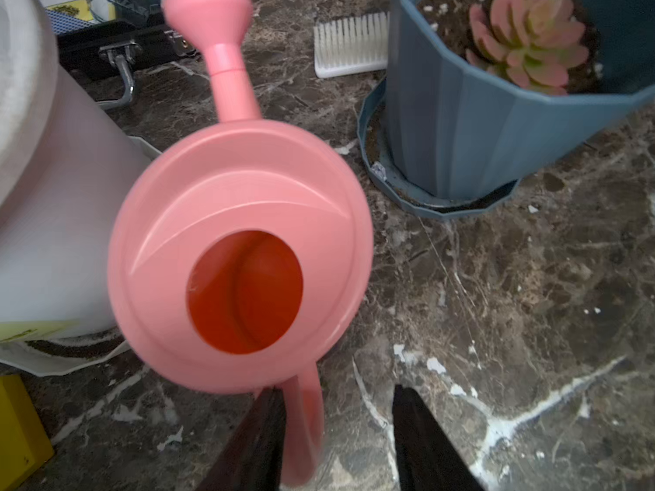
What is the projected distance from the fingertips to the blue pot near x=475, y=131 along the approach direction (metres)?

Roughly 0.077 m ahead of the tips.

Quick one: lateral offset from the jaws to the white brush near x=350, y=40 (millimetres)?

Something like 10 mm right.

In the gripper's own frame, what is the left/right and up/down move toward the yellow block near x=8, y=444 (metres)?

The in-plane displacement from the gripper axis to the yellow block near x=8, y=444 amounts to 0.199 m left and 0.099 m down.

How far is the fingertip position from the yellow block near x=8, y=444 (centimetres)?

The fingertips are 22.6 cm from the yellow block near x=8, y=444.

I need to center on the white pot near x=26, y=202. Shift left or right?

Left.

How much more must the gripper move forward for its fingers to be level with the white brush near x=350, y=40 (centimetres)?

23.2 cm.

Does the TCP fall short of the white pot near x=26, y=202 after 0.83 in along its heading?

Yes.

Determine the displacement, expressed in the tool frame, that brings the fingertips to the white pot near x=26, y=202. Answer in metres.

The hand-frame displacement from the fingertips to the white pot near x=26, y=202 is 0.121 m left, 0.047 m up and 0.045 m forward.

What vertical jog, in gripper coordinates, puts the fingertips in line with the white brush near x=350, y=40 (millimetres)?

The gripper's vertical error to the white brush near x=350, y=40, expressed in its own frame, is 113 mm up.

